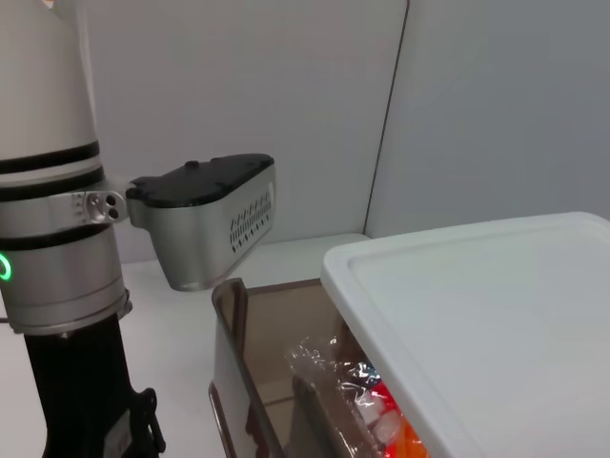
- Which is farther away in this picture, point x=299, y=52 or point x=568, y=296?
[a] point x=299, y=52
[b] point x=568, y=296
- a
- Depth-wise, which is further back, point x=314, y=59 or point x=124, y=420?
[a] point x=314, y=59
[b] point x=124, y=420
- a
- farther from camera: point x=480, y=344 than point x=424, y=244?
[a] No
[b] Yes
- a
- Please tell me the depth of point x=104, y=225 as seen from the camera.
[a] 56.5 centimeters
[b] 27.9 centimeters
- b
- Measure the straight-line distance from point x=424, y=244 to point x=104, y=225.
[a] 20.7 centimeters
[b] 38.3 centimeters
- a
